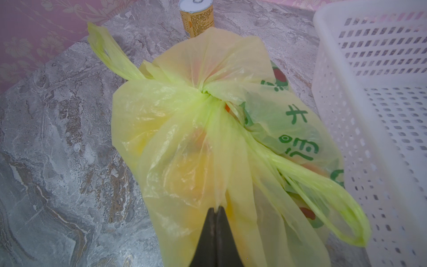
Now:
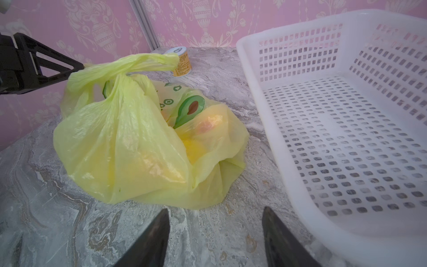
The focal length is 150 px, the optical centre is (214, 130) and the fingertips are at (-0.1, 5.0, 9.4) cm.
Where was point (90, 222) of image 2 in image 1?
[93, 264]
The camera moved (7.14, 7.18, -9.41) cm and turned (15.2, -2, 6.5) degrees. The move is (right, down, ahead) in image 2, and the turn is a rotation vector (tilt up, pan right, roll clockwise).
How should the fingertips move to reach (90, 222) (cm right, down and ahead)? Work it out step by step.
Match in image 1: (93, 264)
Lens distortion: small
Corrected for the turn = (93, 264) rotated by (-15.2, 2, -6.5) degrees = (82, 374)
Shift in y = 374 − 222 = 152 px
Pixels from centre = 374 − 130 = 244 px
Depth = (focal length × move down − pixels from centre × move ahead) / shift = (150 × 7.18 − 244 × (-9.41)) / 152 = (1077 − (-2296.04)) / 152 = 3373.04 / 152 = 22.2 cm
Right of the camera ≈ -18.5 cm
Down from the camera ≈ 12.9 cm
Offset = (right, down, depth) − fingertips = (-18.5, 12.9, 22.2) − (-0.1, 5.0, 9.4) = (-18.4, 7.9, 12.8) cm
Would closing now pinch that exact spot? no
